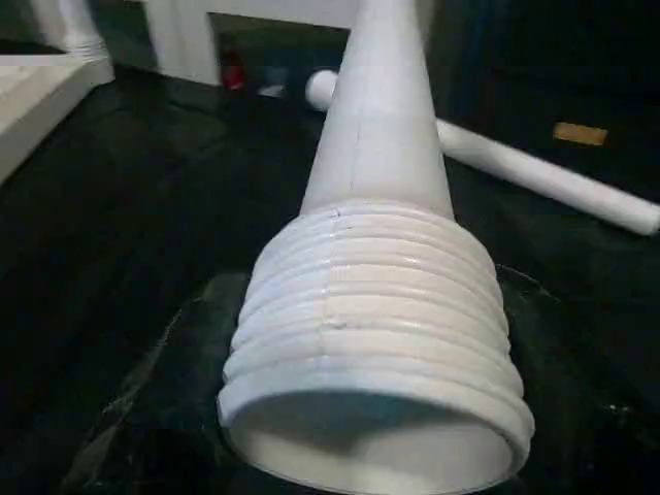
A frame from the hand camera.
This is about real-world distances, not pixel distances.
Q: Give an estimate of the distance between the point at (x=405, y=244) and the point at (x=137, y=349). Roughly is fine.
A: 20 centimeters
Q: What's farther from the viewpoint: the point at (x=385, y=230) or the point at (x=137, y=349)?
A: the point at (x=137, y=349)
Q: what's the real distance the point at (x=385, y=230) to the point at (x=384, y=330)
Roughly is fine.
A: 2 centimeters
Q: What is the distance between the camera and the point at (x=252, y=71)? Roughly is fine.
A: 63 centimeters
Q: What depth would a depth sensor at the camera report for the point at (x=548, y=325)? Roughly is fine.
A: 8 centimeters
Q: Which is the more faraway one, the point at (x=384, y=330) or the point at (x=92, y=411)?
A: the point at (x=92, y=411)
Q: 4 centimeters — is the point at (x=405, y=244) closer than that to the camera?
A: no
